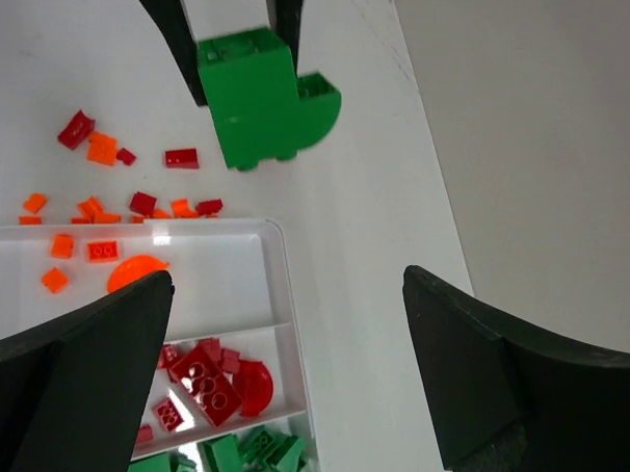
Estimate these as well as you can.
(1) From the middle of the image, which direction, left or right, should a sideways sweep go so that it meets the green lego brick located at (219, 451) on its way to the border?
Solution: left
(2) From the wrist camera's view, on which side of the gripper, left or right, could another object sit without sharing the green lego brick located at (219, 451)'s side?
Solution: right
